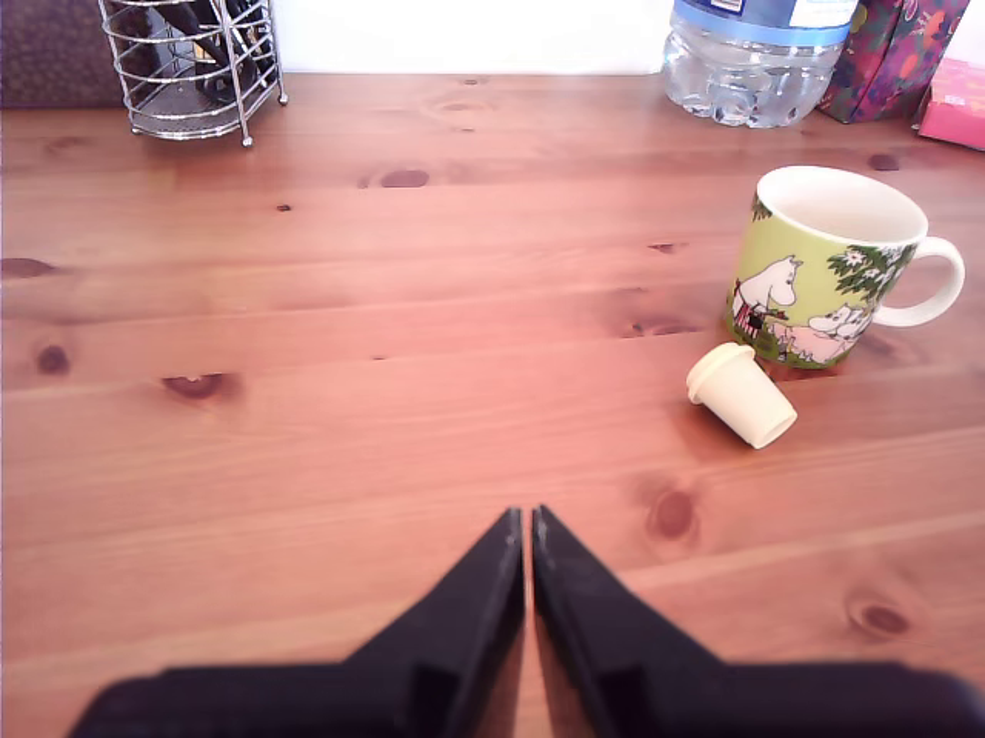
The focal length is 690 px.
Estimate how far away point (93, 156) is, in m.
0.491
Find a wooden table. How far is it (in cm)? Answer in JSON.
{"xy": [387, 308], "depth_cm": 38.6}
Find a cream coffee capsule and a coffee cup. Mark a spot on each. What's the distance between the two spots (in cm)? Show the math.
Cream coffee capsule: pixel (739, 394), depth ≈ 31.9 cm
Coffee cup: pixel (831, 266), depth ≈ 32.8 cm
Gap across the image ≈ 7.6 cm
Depth gap = 32.8 - 31.9 = 0.9 cm
Total distance = √(gap across the image² + depth gap²) = √(7.6² + 0.9²) = 7.7 cm
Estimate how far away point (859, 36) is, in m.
0.627
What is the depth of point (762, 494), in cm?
30.6
